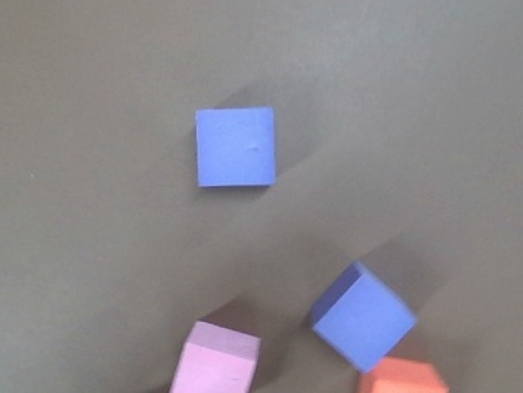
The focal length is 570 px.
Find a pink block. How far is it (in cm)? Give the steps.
Pixel: (212, 384)
Endpoints: (179, 364), (250, 385)
Apparent size = √((250 − 179)² + (385 − 364)²) = 74 px
True size ≈ 6.1 cm
Depth = focal length × true size / apparent size = 570 × 6.1 / 74 = 47.0 cm
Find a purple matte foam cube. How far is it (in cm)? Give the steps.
Pixel: (359, 315)
Endpoints: (334, 347), (388, 288)
Apparent size = √((388 − 334)² + (347 − 288)²) = 80 px
True size ≈ 6.5 cm
Depth = focal length × true size / apparent size = 570 × 6.5 / 80 = 46.3 cm
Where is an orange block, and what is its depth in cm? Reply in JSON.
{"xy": [395, 387], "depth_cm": 46.9}
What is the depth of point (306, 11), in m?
0.49
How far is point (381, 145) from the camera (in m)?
0.50
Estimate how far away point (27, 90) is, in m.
0.50
